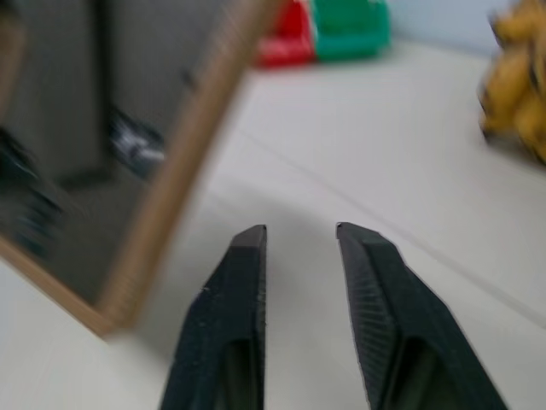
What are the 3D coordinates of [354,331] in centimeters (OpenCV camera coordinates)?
(2.1, 3.1, 8.1)

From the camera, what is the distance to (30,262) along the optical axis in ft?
0.54

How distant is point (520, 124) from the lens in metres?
0.28

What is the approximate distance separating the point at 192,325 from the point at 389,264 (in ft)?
0.14

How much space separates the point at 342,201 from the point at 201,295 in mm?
228

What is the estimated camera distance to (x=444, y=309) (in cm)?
6.3

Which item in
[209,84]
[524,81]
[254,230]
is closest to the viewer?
[254,230]

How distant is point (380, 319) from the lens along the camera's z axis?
2.58 inches

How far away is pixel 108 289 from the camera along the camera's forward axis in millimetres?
141

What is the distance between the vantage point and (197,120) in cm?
12.1

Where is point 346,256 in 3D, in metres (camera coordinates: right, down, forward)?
(0.021, 0.014, 0.089)

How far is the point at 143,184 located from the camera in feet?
0.43

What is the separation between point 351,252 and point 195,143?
0.07 meters

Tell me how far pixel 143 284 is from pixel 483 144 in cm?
34.4

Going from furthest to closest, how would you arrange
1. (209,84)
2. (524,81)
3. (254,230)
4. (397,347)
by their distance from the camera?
(524,81) → (209,84) → (254,230) → (397,347)

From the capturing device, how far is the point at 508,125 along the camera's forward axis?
30.0cm

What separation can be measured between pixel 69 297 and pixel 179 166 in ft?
0.28

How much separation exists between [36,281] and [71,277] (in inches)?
1.06

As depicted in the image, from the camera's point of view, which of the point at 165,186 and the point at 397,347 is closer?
the point at 397,347

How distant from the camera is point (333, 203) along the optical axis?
280 mm

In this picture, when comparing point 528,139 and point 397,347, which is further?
point 528,139

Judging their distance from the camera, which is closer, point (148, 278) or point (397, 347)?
point (397, 347)

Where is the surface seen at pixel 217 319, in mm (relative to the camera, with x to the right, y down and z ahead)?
(-9, 21, 62)
